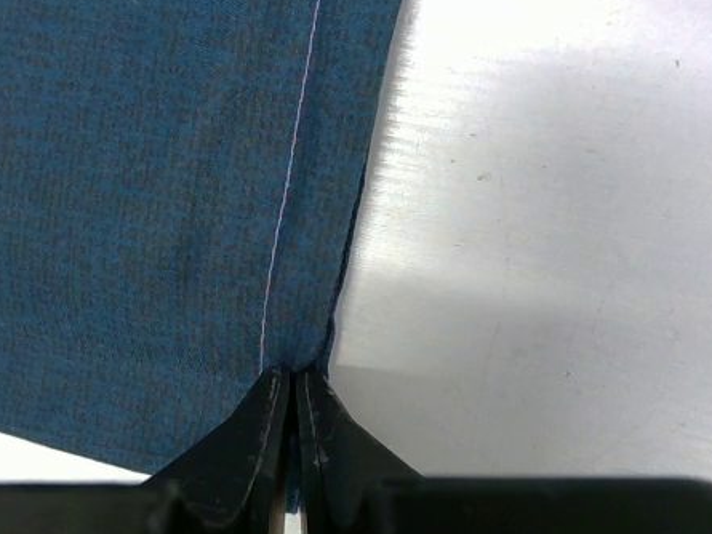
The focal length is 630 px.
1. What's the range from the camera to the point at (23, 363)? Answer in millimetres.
About 156 mm.
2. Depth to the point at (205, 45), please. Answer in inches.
About 5.4 in.
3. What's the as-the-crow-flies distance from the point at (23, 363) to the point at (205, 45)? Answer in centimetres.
About 9.3 cm.
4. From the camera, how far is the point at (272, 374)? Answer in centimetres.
About 13.4 cm.
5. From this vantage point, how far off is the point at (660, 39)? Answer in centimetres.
About 12.7 cm.
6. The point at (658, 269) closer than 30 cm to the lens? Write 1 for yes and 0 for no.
1
